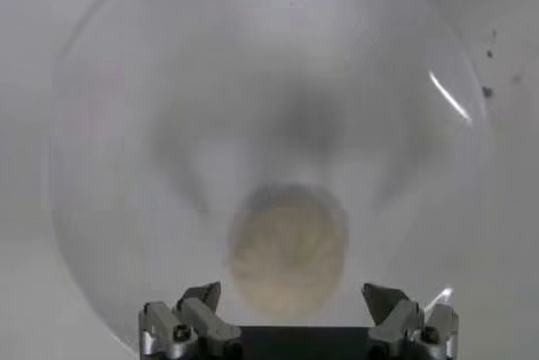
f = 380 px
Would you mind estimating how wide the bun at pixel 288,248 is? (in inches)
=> About 3.5 inches.
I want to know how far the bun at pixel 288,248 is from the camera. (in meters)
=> Roughly 0.283 meters.
